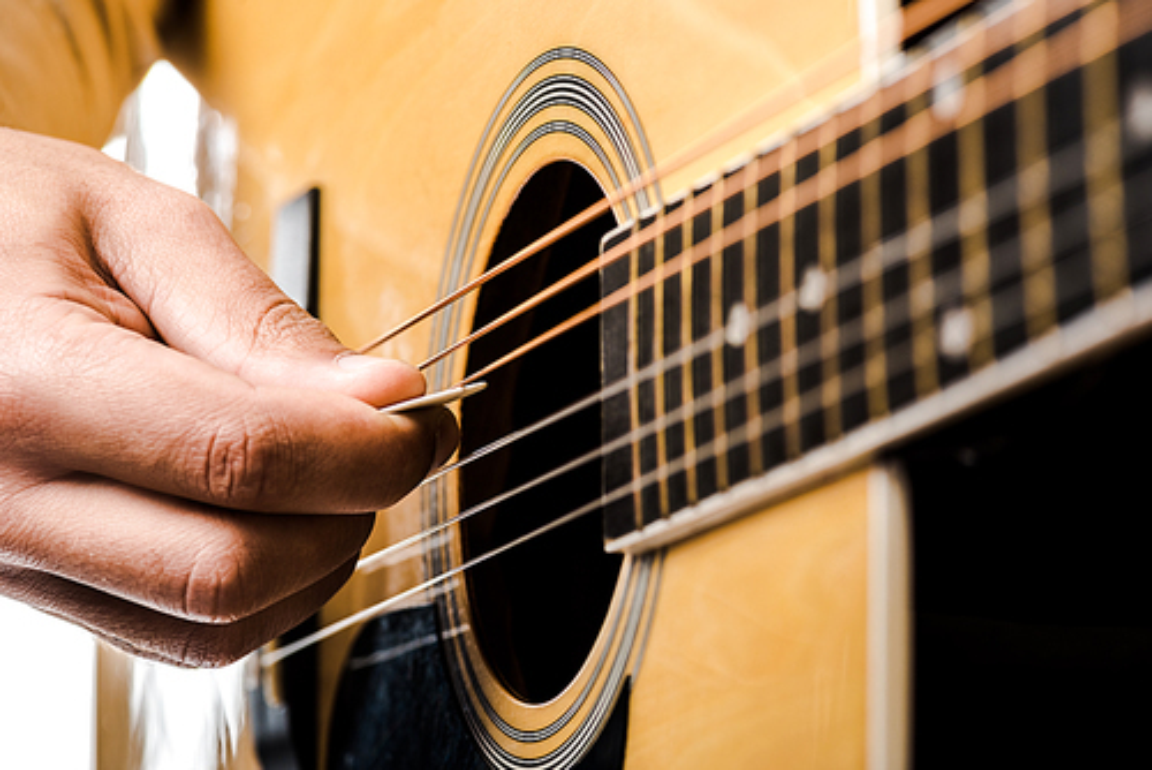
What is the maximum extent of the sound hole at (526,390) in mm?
117
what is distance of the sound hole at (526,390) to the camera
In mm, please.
318
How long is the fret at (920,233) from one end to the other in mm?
46
